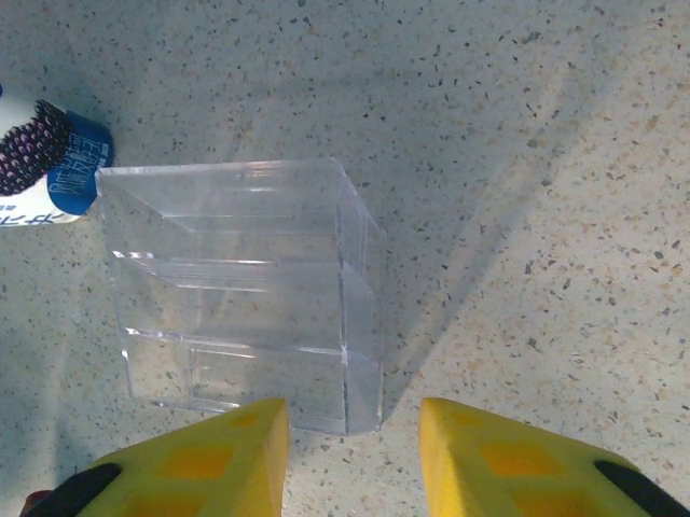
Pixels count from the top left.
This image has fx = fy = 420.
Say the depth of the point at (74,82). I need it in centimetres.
24.9 cm, roughly.

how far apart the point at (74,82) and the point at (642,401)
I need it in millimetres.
Roughly 334 mm in a straight line.

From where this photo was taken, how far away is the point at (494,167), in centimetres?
Roughly 18.1 cm from the viewpoint.

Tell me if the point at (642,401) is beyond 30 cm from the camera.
No.

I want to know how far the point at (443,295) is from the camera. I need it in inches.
It's roughly 7.4 in from the lens.

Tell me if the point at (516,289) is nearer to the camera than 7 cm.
No.

